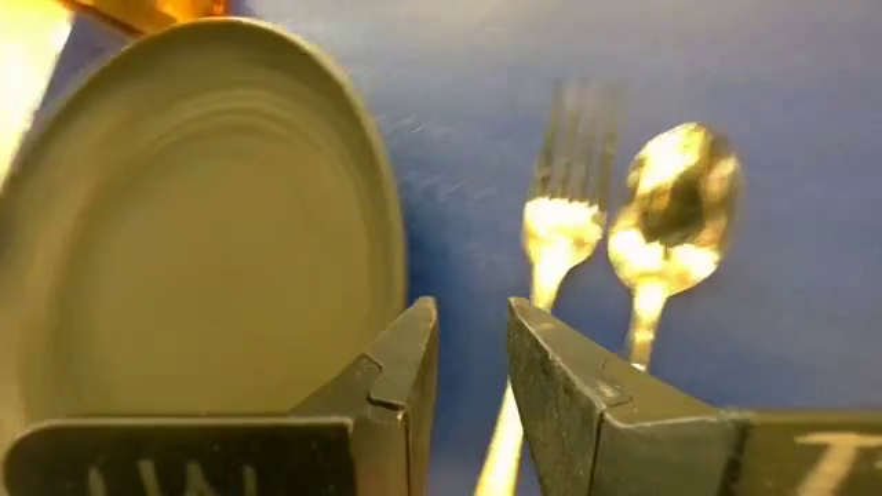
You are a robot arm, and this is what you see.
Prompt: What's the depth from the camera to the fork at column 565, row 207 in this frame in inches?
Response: 6.7

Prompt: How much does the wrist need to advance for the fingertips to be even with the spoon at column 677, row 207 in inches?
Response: 2.1

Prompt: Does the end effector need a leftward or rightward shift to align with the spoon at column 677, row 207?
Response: right

